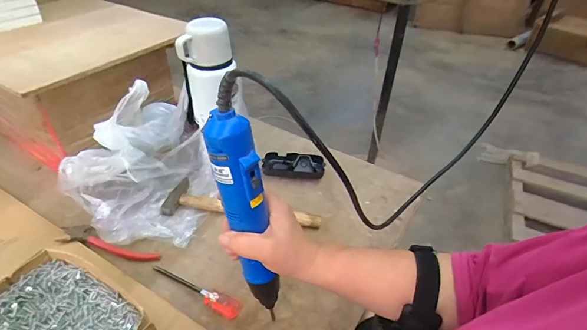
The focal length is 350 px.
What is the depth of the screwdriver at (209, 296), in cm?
45.7
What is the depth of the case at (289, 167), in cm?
64.5
